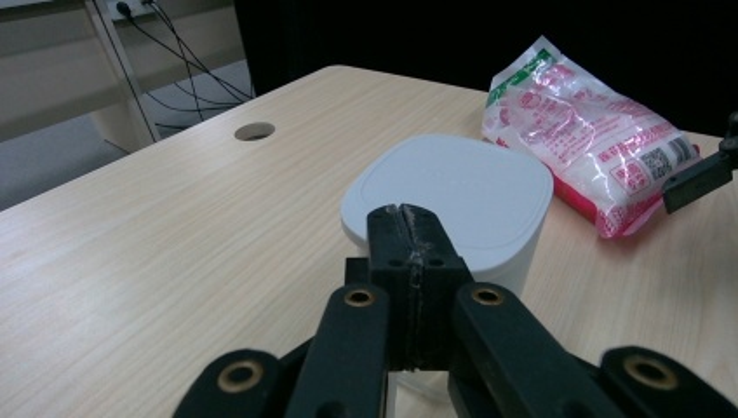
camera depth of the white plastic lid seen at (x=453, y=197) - 14 cm.
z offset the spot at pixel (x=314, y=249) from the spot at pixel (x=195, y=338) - 6 cm.
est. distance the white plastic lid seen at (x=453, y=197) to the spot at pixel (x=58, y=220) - 37 cm.
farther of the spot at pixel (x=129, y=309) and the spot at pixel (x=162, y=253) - The spot at pixel (x=162, y=253).
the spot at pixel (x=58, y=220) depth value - 34 cm.
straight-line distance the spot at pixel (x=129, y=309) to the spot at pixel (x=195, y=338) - 6 cm.
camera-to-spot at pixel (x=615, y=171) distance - 29 cm.
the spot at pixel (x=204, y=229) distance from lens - 32 cm.
